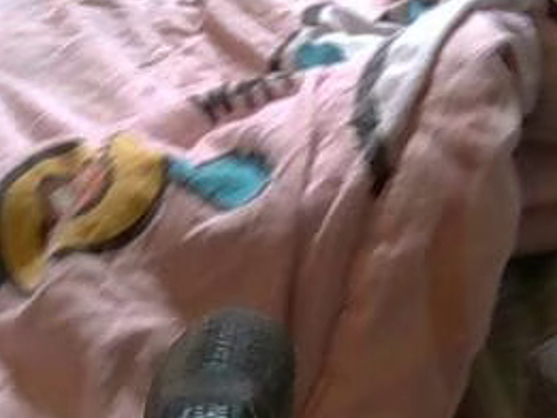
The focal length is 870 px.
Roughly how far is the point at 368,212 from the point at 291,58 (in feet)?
0.840

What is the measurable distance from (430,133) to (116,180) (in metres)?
0.109

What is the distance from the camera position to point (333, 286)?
0.275 metres

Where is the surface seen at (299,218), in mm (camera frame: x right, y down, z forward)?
(7, 4, 280)

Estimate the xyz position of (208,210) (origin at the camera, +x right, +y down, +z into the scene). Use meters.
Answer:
(-0.023, 0.001, 0.292)

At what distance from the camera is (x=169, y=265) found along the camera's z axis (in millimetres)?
287

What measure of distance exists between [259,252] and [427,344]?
0.201 ft

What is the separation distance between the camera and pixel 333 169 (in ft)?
0.936

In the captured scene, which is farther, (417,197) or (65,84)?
(65,84)

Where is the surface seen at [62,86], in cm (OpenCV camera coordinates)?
(-12.3, -6.9, 51.9)

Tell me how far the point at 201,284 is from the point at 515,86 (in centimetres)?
12.7

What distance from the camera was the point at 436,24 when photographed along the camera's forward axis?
1.014 ft

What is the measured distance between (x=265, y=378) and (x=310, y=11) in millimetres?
480

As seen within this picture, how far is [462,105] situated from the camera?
0.924 ft

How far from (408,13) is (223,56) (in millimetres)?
124

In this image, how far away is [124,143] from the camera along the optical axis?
32.2cm

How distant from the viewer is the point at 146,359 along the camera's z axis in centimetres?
27.4

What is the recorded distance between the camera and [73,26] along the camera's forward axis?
577 millimetres

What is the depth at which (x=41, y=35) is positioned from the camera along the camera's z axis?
570mm
